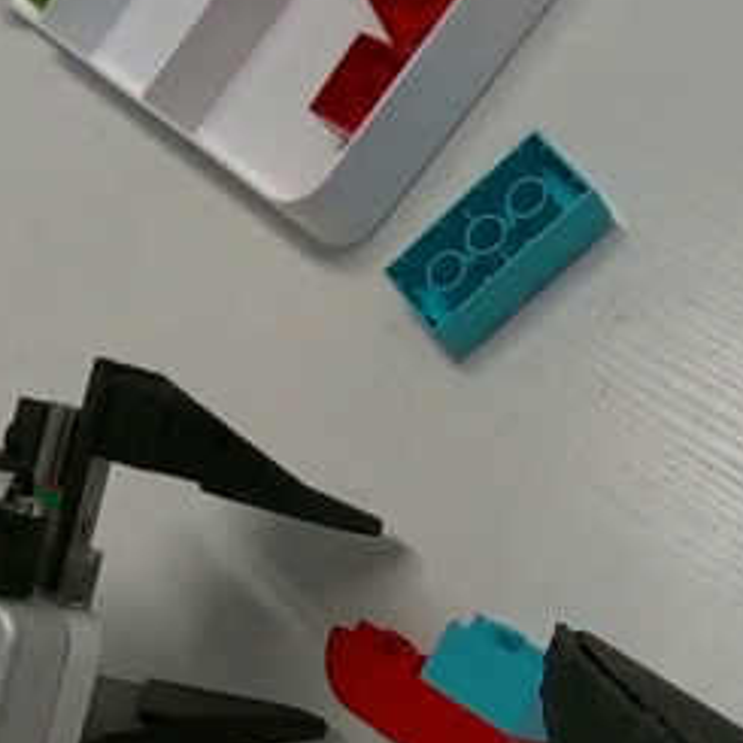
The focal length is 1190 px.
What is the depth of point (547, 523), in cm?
35.5
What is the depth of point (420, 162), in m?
0.402
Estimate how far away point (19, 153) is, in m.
0.527
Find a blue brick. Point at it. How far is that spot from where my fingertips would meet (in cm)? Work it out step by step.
Where the fingertips would meet: at (226, 660), depth ≈ 14.9 cm
Blue brick: at (535, 213), depth ≈ 35.6 cm
Ahead = object depth − fingertip depth = 35.6 − 14.9 = 20.7 cm
Right of the fingertips ≈ 8.4 cm
Down from the fingertips ≈ -11.1 cm
Total distance = √(ahead² + right² + down²) = √(20.7² + 8.4² + (-11.1)²) = 24.9 cm
